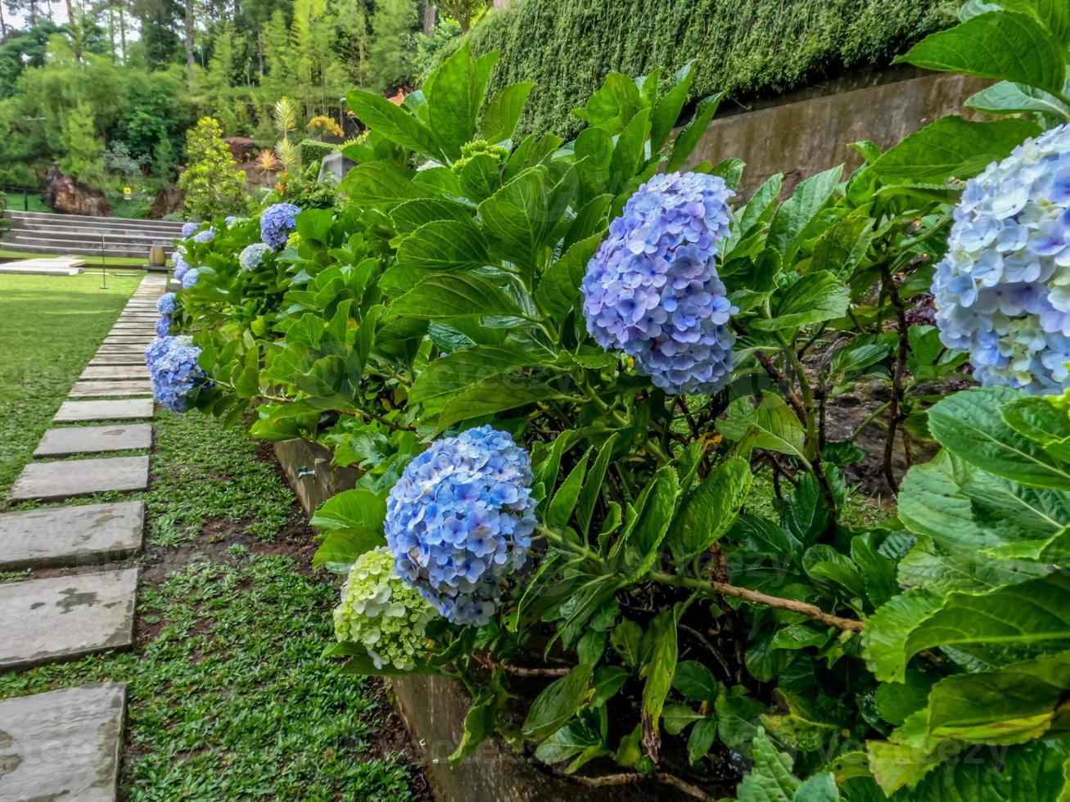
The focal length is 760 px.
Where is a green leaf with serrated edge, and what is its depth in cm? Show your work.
Pixel: (951, 149)
Edge pixels: (870, 168), (1037, 128)
Size in pixels = sqrt((1037 - 870)^2 + (168 - 128)^2) = 172 px
True size: about 13.9 cm
Distance = focal length * true size / size in pixels = 760 * 13.9 / 172 = 61.4 cm
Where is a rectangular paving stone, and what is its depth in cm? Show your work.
Pixel: (79, 478)
Edge pixels: (11, 487), (148, 470)
Size in pixels = sqrt((148 - 11)^2 + (487 - 470)^2) = 138 px
True size: about 49.0 cm
Distance = focal length * true size / size in pixels = 760 * 49.0 / 138 = 269.9 cm
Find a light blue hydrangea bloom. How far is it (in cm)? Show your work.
Pixel: (665, 283)
Edge pixels: (665, 174), (665, 390)
Size in pixels = 390 - 174 = 216 px
True size: about 20.1 cm
Distance = focal length * true size / size in pixels = 760 * 20.1 / 216 = 70.7 cm
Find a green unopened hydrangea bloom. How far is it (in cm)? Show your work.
Pixel: (382, 612)
Edge pixels: (359, 556), (406, 668)
Size in pixels = sqrt((406 - 359)^2 + (668 - 556)^2) = 121 px
True size: about 14.4 cm
Distance = focal length * true size / size in pixels = 760 * 14.4 / 121 = 90.4 cm
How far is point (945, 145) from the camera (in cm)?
61.4
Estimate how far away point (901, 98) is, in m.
3.300
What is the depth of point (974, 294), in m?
0.531
